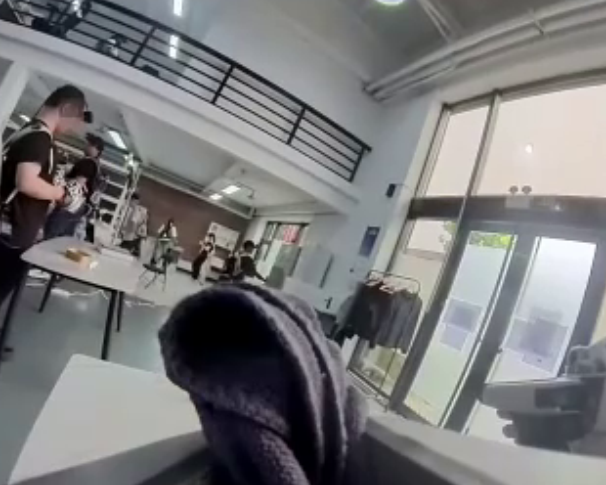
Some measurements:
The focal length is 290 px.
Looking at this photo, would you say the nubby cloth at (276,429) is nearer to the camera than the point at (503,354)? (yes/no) yes
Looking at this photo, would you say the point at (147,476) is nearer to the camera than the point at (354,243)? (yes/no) yes
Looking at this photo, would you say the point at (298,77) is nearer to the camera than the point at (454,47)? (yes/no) no
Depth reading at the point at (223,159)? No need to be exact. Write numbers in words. four hundred sixty-one centimetres
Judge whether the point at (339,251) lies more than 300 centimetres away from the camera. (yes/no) yes
